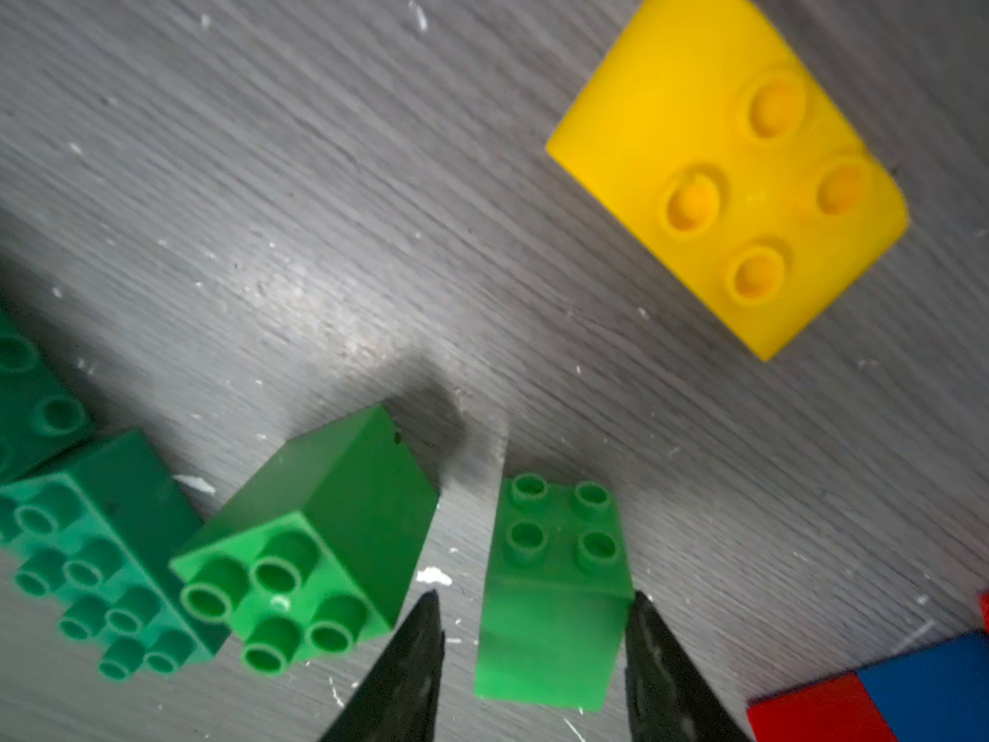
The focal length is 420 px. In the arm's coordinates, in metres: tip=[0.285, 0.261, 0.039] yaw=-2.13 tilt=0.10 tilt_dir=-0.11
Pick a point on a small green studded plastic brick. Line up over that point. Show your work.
Small green studded plastic brick: at (549, 597)
Going straight down, the gripper lands at: (545, 611)
Offset right in the picture ≈ 0.001 m
Offset up in the picture ≈ 0.009 m
Picture right, in the arm's axes = (cos(yaw), sin(yaw)) = (cos(-2.13), sin(-2.13)) = (-0.531, -0.848)
Picture up, in the arm's axes = (-sin(yaw), cos(yaw)) = (0.848, -0.531)
Move = offset right × picture right + offset up × picture up = 0.001 × (-0.531, -0.848) + 0.009 × (0.848, -0.531) = (0.007, -0.006) m
New position = tip + move = (0.285, 0.261) + (0.007, -0.006) = (0.292, 0.255) m
Distance to move = √(0.007² + (-0.006)²) = 0.009 m
Lined up to begin with (within 0.02 m)? 0.009 < 0.02, so yes
